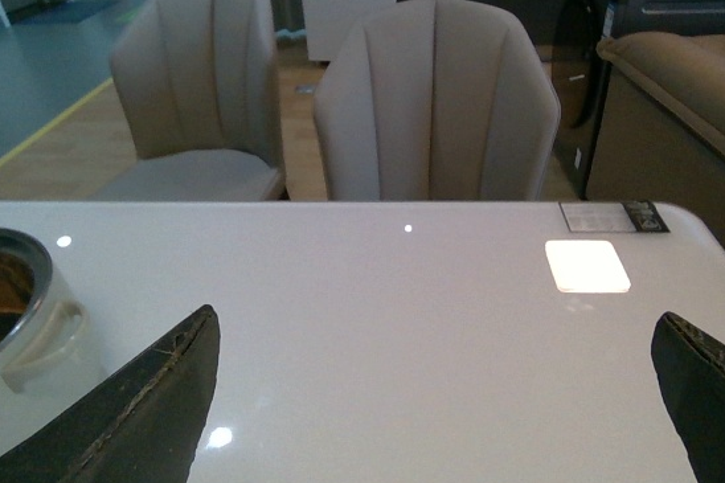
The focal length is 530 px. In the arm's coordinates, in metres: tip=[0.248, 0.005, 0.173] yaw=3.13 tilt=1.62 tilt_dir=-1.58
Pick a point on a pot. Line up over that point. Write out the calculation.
Pot: pixel (35, 356)
Where the gripper would land: below the image
Offset right in the image ≈ -0.267 m
Offset up in the image ≈ 0.202 m
Image right, in the arm's axes = (cos(yaw), sin(yaw)) = (cos(3.13), sin(3.13)) = (-1.000, 0.012)
Image up, in the arm's axes = (-sin(yaw), cos(yaw)) = (-0.012, -1.000)
Move = offset right · image right + offset up · image up = -0.267 · (-1.000, 0.012) + 0.202 · (-0.012, -1.000) = (0.265, -0.205) m
New position = tip + move = (0.248, 0.005) + (0.265, -0.205) = (0.513, -0.200) m
Distance to move = √(0.265² + (-0.205)²) = 0.335 m
Already lined up (within 0.02 m)? 0.335 ≥ 0.02, so no
